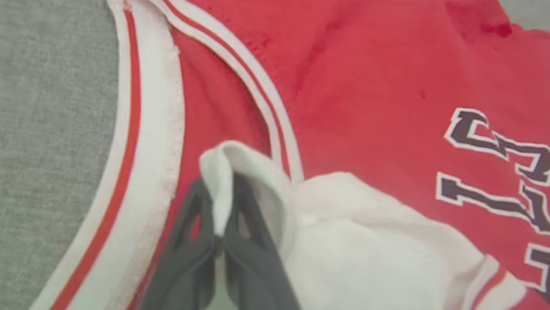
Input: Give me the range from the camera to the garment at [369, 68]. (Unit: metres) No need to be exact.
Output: 0.19 m.
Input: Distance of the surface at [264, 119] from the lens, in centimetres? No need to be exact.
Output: 15 cm.
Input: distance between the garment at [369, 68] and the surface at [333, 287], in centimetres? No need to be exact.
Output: 11 cm.
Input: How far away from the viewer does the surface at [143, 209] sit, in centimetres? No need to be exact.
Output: 12 cm.
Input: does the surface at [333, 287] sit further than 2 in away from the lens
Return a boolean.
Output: True
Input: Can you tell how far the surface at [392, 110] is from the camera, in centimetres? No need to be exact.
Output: 18 cm.
